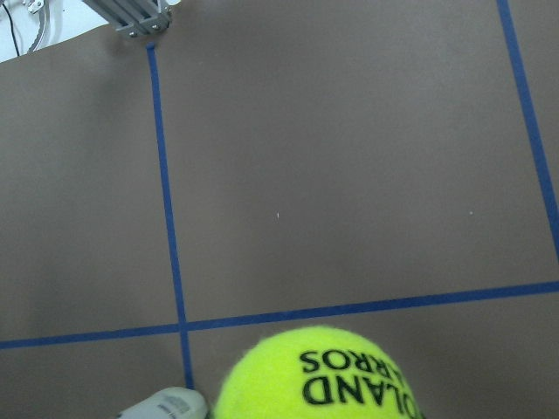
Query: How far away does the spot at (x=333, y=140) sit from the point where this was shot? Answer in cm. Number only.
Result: 43.9
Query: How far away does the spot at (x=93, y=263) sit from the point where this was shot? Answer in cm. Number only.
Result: 50.5
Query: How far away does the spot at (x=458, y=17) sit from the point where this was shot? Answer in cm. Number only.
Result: 41.7
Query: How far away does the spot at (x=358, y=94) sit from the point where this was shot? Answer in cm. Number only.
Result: 43.7
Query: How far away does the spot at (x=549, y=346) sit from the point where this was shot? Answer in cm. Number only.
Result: 36.3
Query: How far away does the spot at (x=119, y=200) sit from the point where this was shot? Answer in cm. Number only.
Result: 50.5
